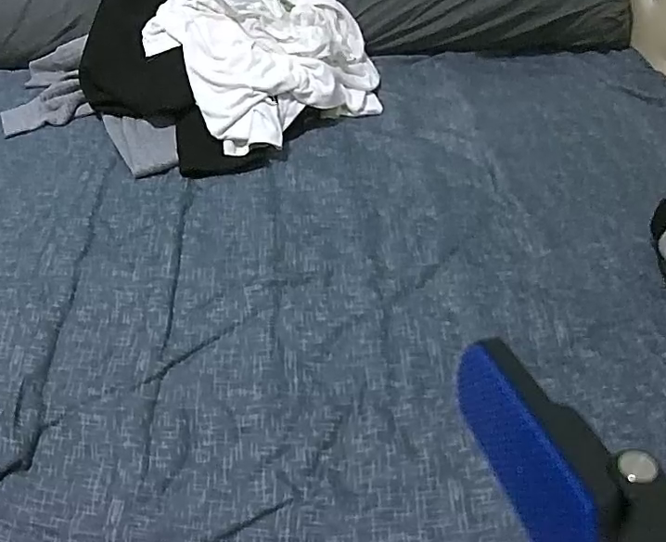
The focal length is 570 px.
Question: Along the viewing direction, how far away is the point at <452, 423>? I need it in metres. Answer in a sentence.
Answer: The z-distance from the camera to the point at <452, 423> is 0.483 metres.

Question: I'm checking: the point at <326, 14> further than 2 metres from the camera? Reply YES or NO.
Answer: NO.

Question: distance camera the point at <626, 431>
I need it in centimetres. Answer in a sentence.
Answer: Looking through the camera, the point at <626, 431> is about 46.0 centimetres away.

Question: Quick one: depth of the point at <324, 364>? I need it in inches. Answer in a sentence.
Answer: The point at <324, 364> has a depth from the camera of 20.7 inches.

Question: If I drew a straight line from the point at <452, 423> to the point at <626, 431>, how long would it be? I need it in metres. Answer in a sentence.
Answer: The distance from the point at <452, 423> to the point at <626, 431> is 0.168 metres.

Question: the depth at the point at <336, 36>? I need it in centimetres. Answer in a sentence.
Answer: The point at <336, 36> sits 84.5 centimetres from the camera.

